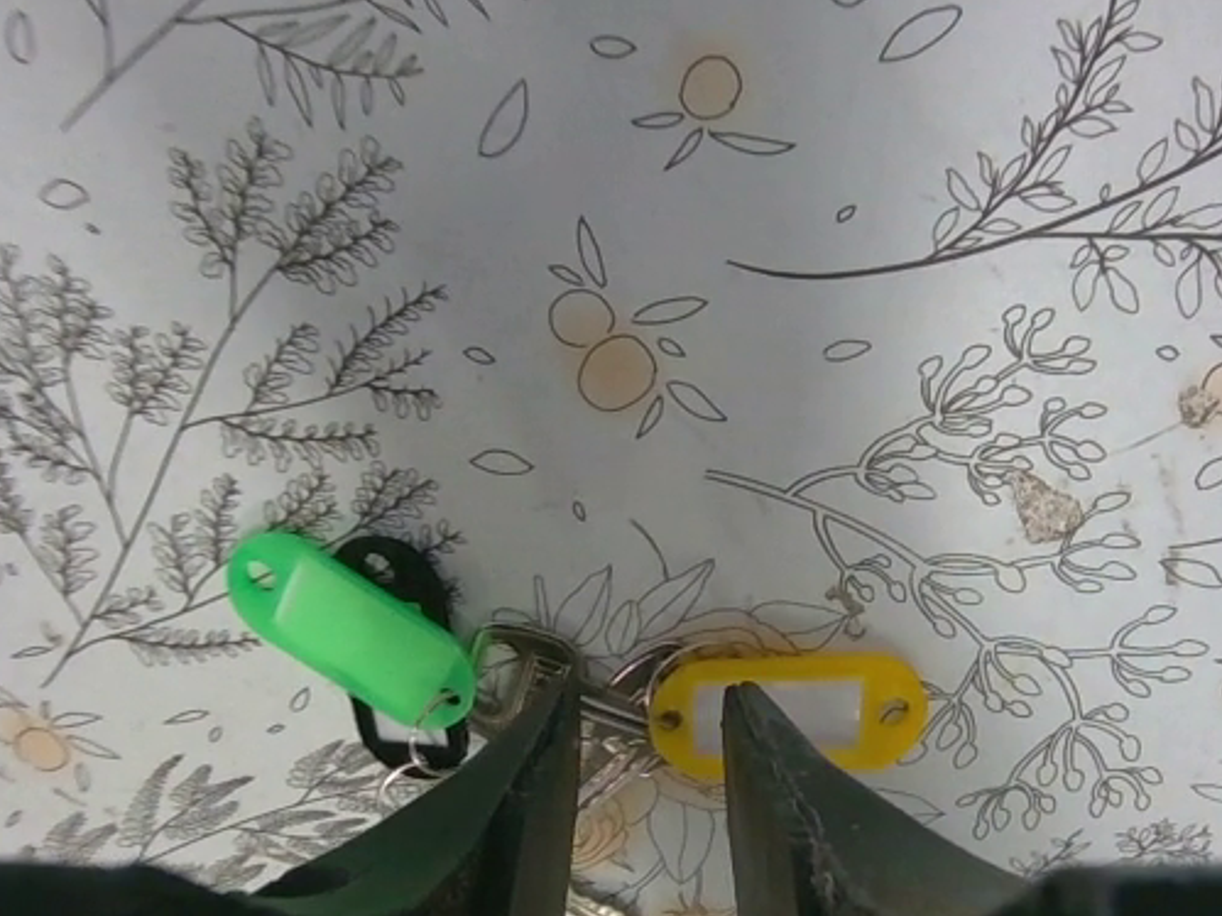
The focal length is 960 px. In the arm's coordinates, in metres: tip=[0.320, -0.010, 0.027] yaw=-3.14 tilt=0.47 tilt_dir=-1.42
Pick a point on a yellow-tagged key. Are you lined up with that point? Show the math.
Yellow-tagged key: pixel (858, 706)
Where the gripper would land: (663, 641)
Error right in the image ≈ 0.035 m
Error up in the image ≈ -0.011 m
Image right, in the arm's axes = (cos(yaw), sin(yaw)) = (cos(-3.14), sin(-3.14)) = (-1.000, -0.002)
Image up, in the arm's axes = (-sin(yaw), cos(yaw)) = (0.002, -1.000)
Move = error right × image right + error up × image up = 0.035 × (-1.000, -0.002) + (-0.011) × (0.002, -1.000) = (-0.035, 0.011) m
Target = tip + move = (0.320, -0.010) + (-0.035, 0.011) = (0.285, 0.001) m
Length of the move = √((-0.035)² + 0.011²) = 0.037 m
Lined up (within 0.02 m)? 0.037 ≥ 0.02, so no
